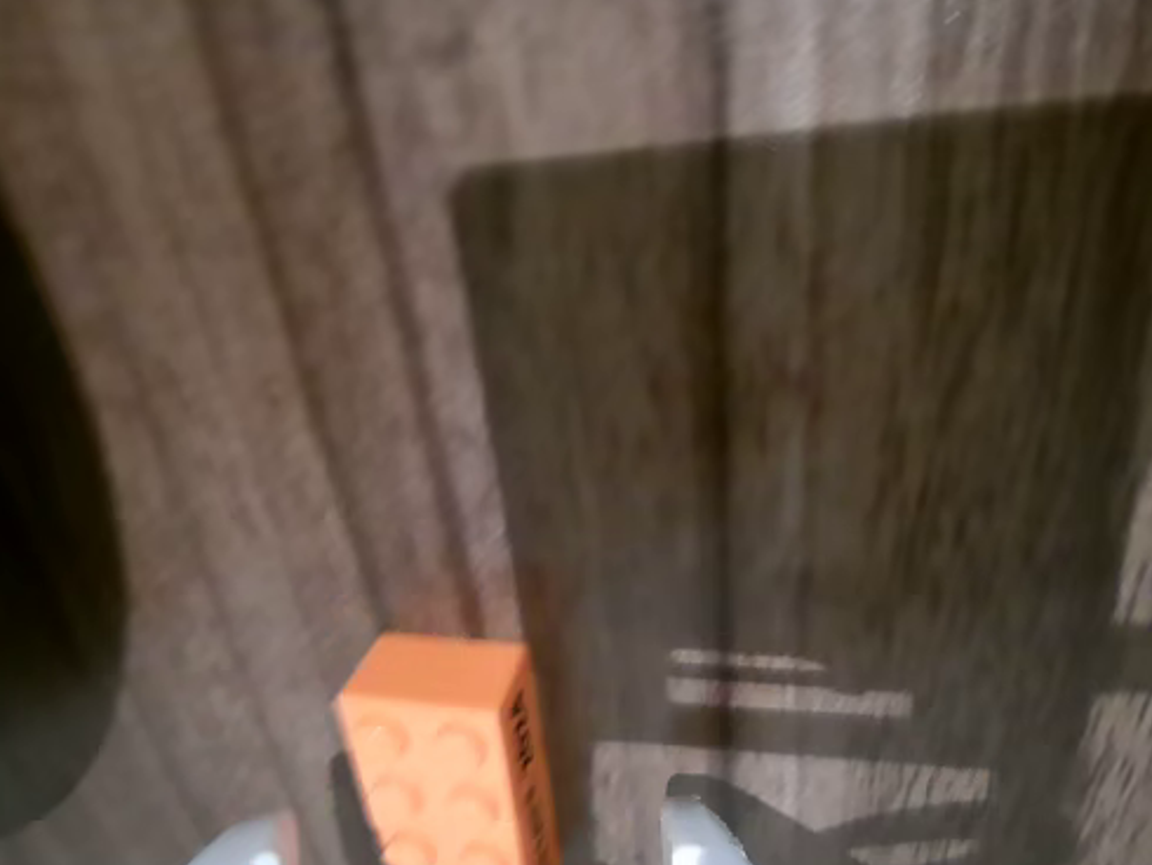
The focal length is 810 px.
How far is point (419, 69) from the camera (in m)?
0.066
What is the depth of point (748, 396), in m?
0.071
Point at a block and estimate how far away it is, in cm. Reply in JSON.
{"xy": [452, 781], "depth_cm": 9.0}
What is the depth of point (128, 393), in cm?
9.1
